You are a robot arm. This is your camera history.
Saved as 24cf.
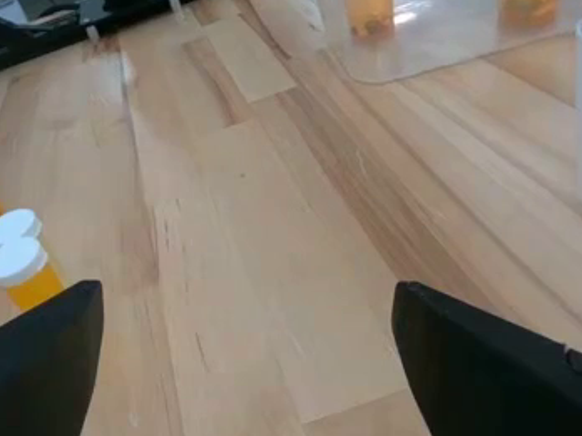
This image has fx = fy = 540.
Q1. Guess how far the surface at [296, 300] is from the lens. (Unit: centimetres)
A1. 26.2 centimetres.

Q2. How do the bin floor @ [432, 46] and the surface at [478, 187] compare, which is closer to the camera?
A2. It looks like the surface at [478, 187] is nearer.

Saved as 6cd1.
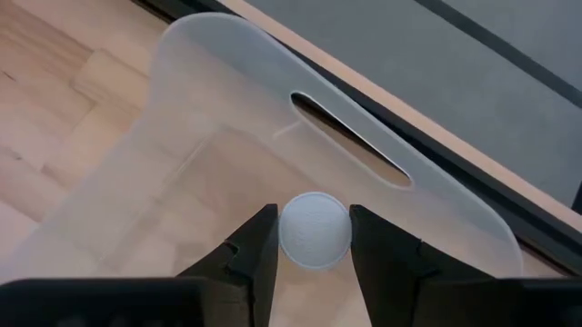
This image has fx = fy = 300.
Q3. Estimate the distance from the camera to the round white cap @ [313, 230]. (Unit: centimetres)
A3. It's roughly 9.9 centimetres from the lens.

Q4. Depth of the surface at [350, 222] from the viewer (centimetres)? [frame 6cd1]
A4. It's roughly 10.2 centimetres from the lens.

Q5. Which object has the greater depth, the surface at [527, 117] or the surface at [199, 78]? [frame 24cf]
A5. Farther: the surface at [199, 78]

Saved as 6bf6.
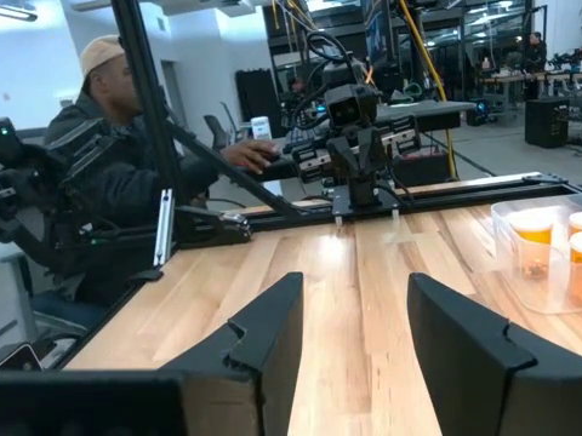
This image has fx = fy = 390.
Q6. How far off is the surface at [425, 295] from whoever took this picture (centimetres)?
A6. The depth is 8.9 centimetres.

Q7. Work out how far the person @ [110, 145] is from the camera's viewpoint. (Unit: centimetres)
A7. Roughly 83.3 centimetres from the viewpoint.

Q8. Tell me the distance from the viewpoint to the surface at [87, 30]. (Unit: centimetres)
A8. Approximately 439.5 centimetres.

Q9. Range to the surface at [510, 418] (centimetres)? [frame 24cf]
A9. The camera is 7.9 centimetres from the surface at [510, 418].

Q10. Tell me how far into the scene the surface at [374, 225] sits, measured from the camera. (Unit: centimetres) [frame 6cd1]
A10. 8.7 centimetres.

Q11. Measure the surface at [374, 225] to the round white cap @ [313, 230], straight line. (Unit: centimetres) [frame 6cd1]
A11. I get 2.1 centimetres.

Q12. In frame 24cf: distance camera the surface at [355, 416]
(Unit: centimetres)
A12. 21.2 centimetres or so.

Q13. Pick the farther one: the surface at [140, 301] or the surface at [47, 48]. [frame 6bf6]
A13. That's the surface at [47, 48].

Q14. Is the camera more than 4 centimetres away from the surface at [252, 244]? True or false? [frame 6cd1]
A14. True.

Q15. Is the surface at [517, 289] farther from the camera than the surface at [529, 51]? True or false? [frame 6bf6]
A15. False.

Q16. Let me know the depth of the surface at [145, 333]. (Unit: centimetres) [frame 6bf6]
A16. I'd estimate 49.2 centimetres.

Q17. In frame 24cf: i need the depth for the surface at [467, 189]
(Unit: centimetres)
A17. Roughly 29.9 centimetres.

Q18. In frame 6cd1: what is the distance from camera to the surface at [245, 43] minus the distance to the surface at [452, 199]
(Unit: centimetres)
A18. Just about -7.5 centimetres.

